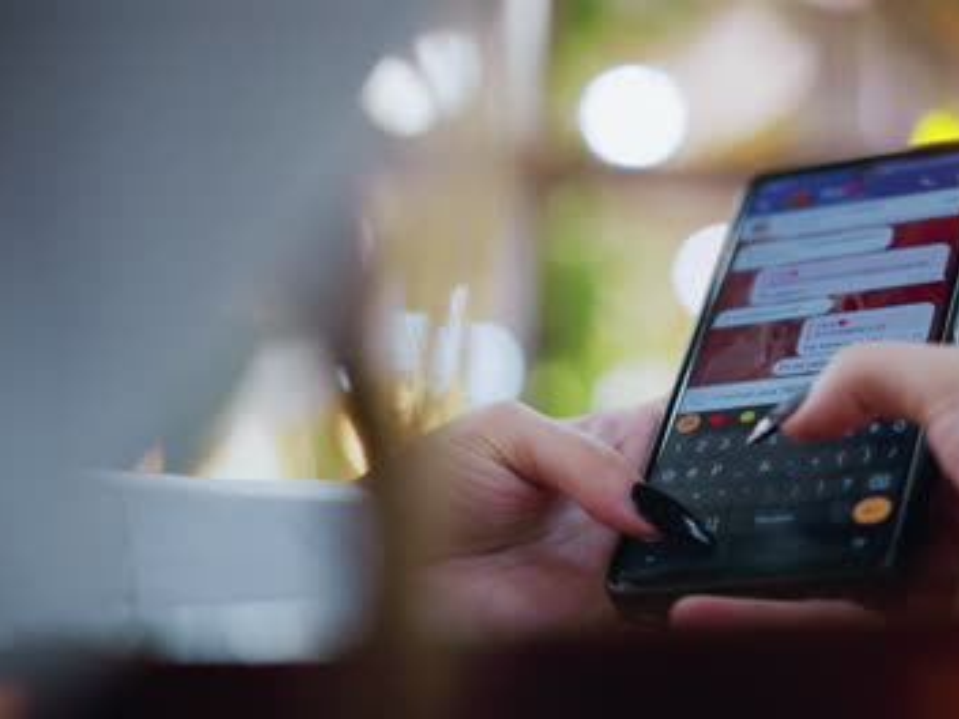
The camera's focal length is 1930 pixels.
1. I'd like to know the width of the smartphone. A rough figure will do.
78 millimeters
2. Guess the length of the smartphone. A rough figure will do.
150 millimeters
